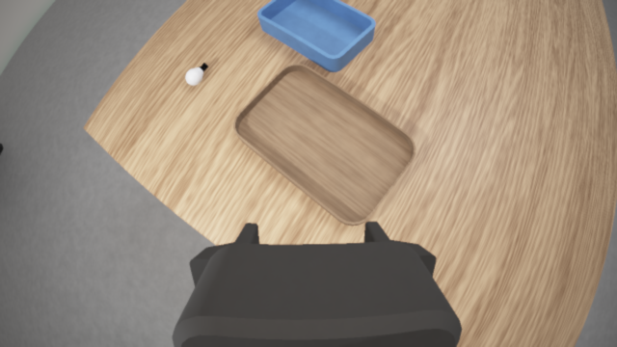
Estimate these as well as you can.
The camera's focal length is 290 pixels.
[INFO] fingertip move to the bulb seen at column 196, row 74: left 197mm, then up 129mm, then forward 338mm
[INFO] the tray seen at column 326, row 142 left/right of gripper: right
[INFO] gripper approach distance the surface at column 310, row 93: 319mm
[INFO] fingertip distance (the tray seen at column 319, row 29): 449mm
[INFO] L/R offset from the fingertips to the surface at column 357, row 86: right 83mm
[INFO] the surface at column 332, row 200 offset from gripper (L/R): right 35mm
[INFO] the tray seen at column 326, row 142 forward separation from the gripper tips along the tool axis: 272mm
